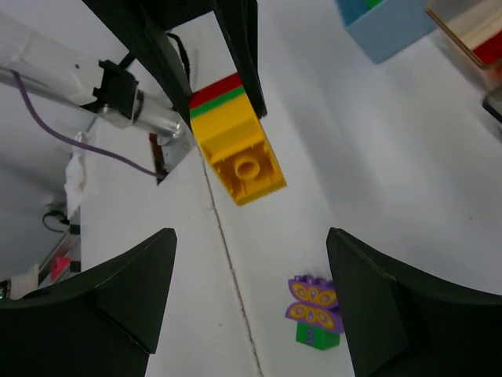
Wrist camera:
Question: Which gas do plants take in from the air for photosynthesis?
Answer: Carbon dioxide

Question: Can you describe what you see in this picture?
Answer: Another gripper with black fingers holds a yellow, green and red toy block above a pale table, where a purple and orange butterfly piece and a green block lie near your own dark gripper fingers, with parts of some bins at the top right.

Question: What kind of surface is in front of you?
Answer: It is a plain, light-coloured tabletop with a thin line or seam running across it.

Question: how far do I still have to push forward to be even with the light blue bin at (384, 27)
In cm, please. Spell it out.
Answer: twenty-two centimetres

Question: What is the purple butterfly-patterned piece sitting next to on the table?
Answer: A green block

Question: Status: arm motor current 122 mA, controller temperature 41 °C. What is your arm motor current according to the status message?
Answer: My arm motor current is 122 mA.

